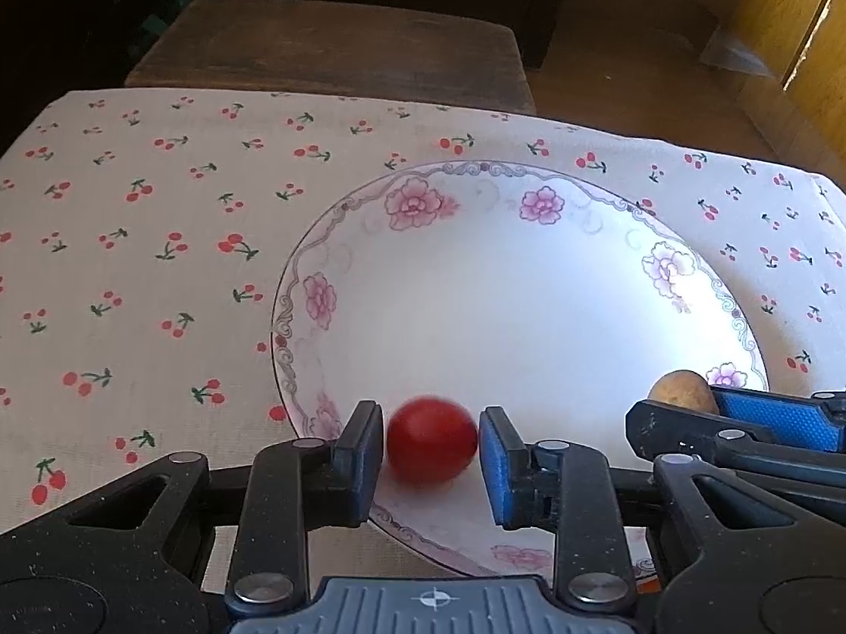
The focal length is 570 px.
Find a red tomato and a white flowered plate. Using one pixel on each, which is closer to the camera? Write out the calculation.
Red tomato: at (429, 435), depth ≈ 14.7 cm
White flowered plate: at (526, 292), depth ≈ 24.1 cm
Comparison: 14.7 < 24.1
Closer: red tomato
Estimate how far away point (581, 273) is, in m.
0.252
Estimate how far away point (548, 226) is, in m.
0.259
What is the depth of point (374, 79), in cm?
35.5
